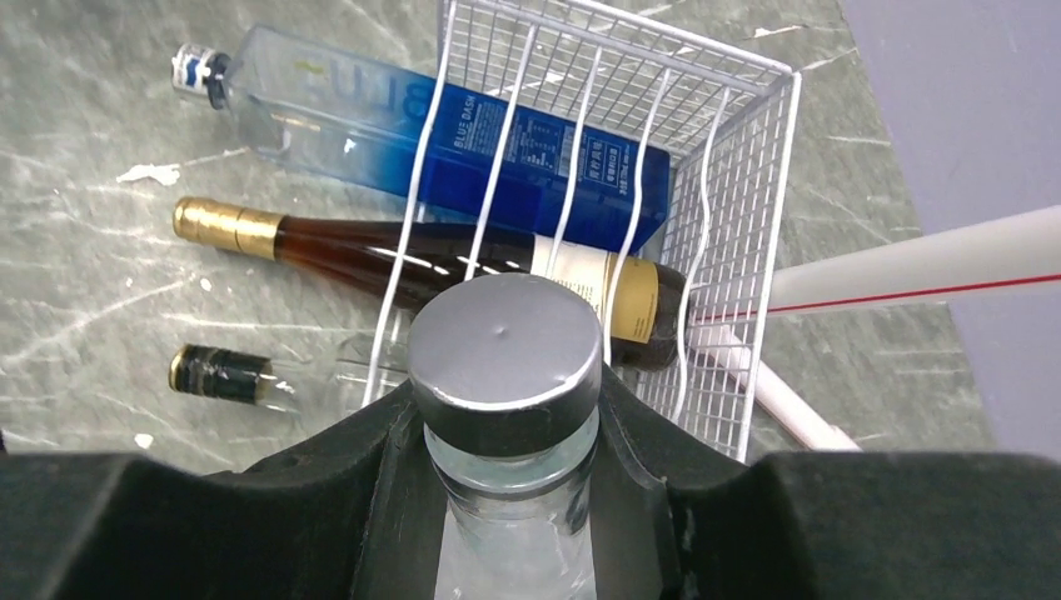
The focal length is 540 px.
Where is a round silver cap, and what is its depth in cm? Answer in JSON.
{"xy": [506, 363], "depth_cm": 9.2}
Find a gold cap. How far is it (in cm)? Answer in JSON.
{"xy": [227, 225], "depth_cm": 33.0}
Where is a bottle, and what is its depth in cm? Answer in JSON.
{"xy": [325, 106], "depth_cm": 31.7}
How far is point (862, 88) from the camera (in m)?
0.486
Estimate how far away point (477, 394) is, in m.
0.088
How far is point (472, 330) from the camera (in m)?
0.097
